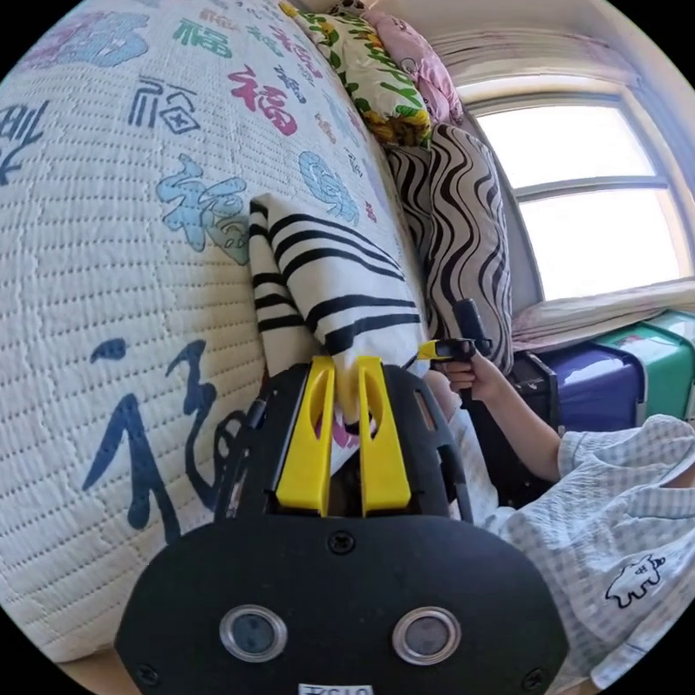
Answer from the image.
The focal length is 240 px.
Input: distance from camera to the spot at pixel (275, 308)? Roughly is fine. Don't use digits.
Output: six inches
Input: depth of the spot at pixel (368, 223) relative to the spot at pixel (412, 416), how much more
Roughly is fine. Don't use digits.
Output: thirteen inches
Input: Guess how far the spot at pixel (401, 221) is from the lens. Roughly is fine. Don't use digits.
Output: thirty-one inches
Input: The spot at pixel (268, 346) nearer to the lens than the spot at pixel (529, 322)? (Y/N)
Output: Y
